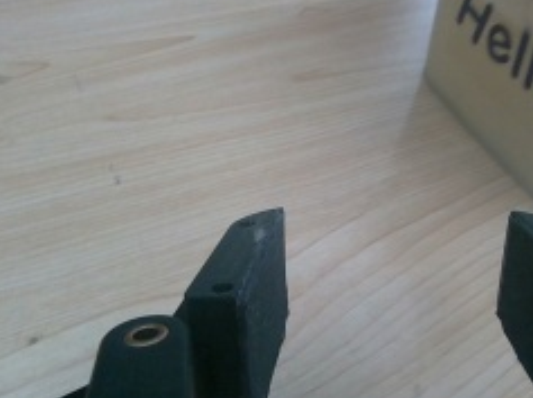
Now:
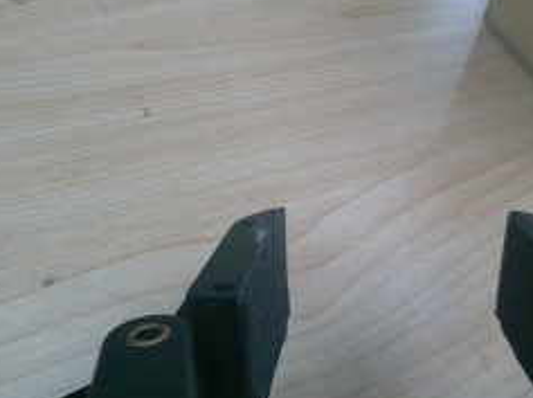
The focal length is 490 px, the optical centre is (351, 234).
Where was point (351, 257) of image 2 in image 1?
[301, 303]
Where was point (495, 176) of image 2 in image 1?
[430, 222]
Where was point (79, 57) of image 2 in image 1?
[56, 131]
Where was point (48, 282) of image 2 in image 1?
[32, 340]
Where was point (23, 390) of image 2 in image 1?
out of view
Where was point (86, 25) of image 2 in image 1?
[62, 101]
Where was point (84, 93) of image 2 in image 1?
[61, 165]
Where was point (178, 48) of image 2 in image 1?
[146, 118]
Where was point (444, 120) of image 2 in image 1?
[385, 173]
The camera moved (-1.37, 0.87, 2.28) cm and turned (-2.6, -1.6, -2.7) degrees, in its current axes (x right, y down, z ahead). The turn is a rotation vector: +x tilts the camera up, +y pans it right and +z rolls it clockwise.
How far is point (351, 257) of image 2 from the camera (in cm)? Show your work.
Same point in image 1: (301, 303)
Lens distortion: small
Without the rotation = (301, 303) rotated by (2.6, 1.6, 2.7) degrees = (312, 278)
Parallax in x = 312 − 351 = -39 px
Pixels from centre = 312 − 351 = -39 px
Depth = (focal length × move right − pixels from centre × move ahead) / parallax = (490 × (-1.37) − (-39) × 2.28) / (-39) = (-671.3 − (-88.92)) / (-39) = -582.38 / (-39) = 14.9 cm
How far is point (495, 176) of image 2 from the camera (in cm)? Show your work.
Same point in image 1: (430, 222)
Lens distortion: small
Without the rotation = (430, 222) rotated by (2.6, 1.6, 2.7) degrees = (445, 204)
Parallax in x = 445 − 495 = -50 px
Pixels from centre = 445 − 351 = 94 px
Depth = (focal length × move right − pixels from centre × move ahead) / parallax = (490 × (-1.37) − 94 × 2.28) / (-50) = (-671.3 − 214.32) / (-50) = -885.62 / (-50) = 17.7 cm
